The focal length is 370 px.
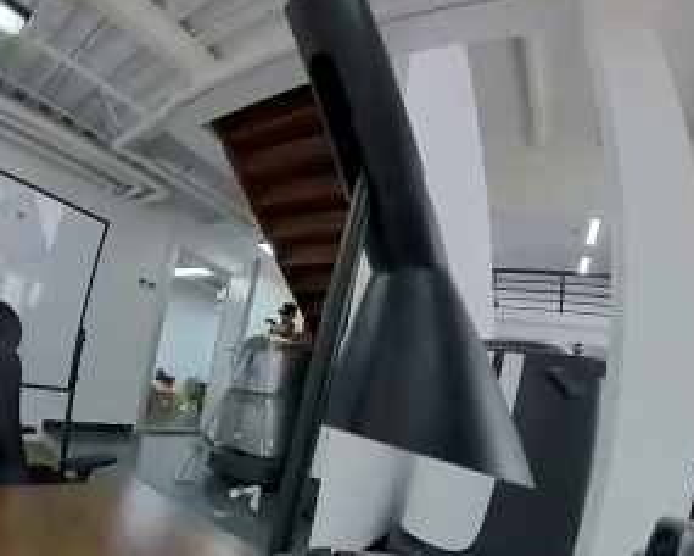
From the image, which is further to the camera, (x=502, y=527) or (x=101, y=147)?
(x=101, y=147)

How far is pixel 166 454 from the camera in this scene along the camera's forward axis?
268.1 cm

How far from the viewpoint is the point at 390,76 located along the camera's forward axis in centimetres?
19.1

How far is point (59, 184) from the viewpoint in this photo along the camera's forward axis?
2.77 metres

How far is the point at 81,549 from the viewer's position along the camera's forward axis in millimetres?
383

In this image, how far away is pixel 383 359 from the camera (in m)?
0.17

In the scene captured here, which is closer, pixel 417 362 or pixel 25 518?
pixel 417 362

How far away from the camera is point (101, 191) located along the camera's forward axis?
3126 mm

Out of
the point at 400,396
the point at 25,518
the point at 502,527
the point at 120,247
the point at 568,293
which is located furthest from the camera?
the point at 568,293

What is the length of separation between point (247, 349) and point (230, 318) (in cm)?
146.4

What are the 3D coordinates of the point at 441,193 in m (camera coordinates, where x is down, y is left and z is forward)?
(-0.486, -0.533, 2.113)

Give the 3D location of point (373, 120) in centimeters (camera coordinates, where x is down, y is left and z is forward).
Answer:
(-7.8, -1.3, 18.4)

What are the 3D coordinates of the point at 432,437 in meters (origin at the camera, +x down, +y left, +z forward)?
(0.069, -0.039, 0.150)

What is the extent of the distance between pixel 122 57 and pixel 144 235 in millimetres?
1816

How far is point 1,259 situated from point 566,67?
592.9cm

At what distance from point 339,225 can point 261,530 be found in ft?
6.84

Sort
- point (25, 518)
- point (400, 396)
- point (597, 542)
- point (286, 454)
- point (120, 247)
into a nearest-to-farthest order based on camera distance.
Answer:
1. point (400, 396)
2. point (25, 518)
3. point (597, 542)
4. point (286, 454)
5. point (120, 247)

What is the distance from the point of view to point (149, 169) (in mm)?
2989

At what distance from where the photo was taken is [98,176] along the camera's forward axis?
3012 millimetres

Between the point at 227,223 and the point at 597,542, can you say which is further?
the point at 227,223

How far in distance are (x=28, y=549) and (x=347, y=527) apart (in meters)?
1.12

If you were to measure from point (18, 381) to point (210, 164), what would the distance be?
8.683ft

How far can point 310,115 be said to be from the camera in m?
2.31
